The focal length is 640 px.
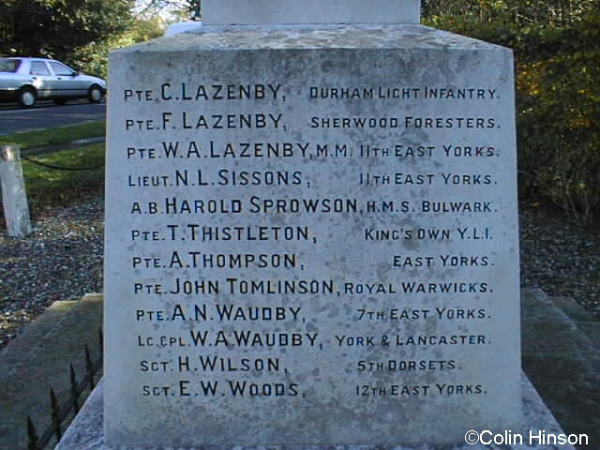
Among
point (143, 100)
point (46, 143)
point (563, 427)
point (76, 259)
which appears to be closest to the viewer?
point (143, 100)

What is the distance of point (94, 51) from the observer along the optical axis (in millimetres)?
28875

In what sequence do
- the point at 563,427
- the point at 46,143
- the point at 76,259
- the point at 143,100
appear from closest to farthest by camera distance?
the point at 143,100 < the point at 563,427 < the point at 76,259 < the point at 46,143

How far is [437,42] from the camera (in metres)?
2.27

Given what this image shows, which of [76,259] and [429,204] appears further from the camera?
[76,259]

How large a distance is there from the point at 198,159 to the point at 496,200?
3.50ft

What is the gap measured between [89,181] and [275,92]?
8.27 meters

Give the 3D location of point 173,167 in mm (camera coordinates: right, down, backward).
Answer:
(-445, -203, -2246)

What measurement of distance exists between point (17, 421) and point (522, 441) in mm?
2283

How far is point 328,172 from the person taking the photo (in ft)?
7.40

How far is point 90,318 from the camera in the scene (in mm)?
4434

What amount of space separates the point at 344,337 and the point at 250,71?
1007mm

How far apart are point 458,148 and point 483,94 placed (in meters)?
0.21

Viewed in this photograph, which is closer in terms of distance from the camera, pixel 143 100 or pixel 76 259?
pixel 143 100

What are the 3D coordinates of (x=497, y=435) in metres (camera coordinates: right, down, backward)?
(0.73, 0.77, -2.34)

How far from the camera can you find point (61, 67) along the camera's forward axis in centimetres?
2223

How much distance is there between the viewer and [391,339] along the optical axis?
2.33 meters

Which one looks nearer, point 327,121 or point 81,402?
point 327,121

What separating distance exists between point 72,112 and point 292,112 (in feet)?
60.6

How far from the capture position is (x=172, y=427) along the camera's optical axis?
2.33 metres

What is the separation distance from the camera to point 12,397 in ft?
10.8

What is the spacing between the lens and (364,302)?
2.31 metres

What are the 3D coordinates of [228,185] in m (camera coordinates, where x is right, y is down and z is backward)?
(-0.25, -0.14, -2.26)
